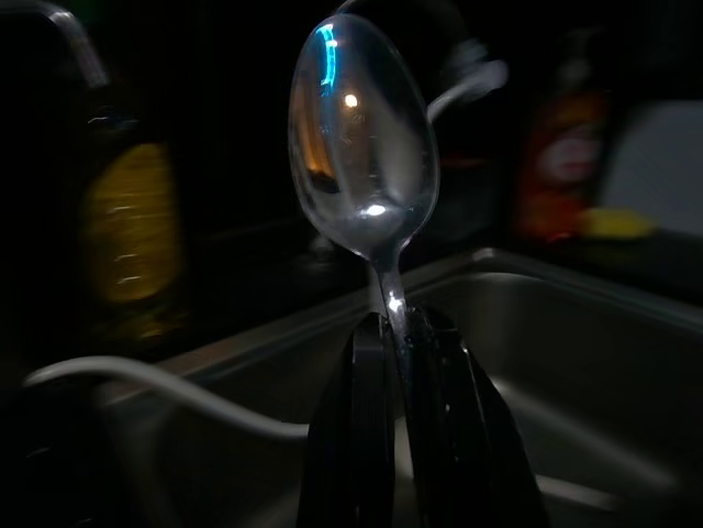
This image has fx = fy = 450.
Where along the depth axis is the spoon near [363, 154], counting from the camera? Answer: approximately 13.2cm
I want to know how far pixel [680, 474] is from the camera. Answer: approximately 45.7cm
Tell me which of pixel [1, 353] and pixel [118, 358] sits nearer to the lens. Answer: pixel [1, 353]
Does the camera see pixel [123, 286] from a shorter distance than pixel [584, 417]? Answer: yes
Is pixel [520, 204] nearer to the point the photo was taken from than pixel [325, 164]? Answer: no
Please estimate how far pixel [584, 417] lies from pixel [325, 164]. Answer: approximately 53.0cm
